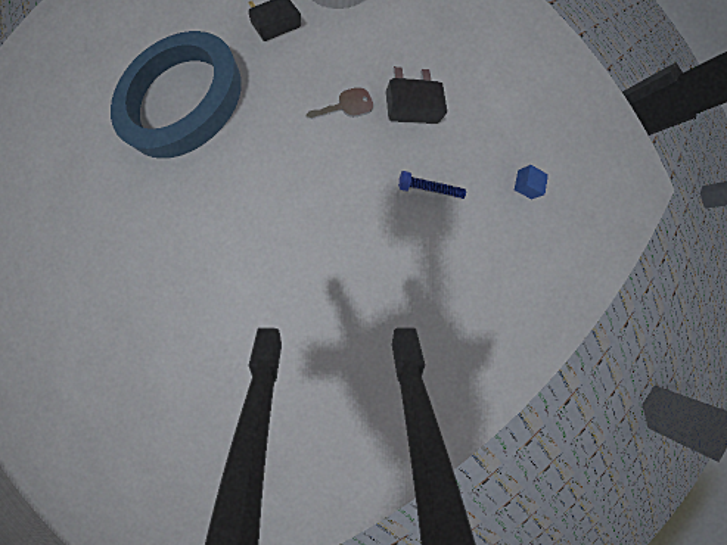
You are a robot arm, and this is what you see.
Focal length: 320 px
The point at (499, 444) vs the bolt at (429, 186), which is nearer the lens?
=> The bolt at (429, 186)
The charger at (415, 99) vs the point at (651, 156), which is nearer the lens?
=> The charger at (415, 99)
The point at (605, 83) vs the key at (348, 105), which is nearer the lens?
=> The key at (348, 105)
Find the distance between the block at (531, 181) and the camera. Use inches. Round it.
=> 8 in
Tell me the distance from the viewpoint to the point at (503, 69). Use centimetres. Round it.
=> 23 cm
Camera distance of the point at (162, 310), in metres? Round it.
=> 0.20 m
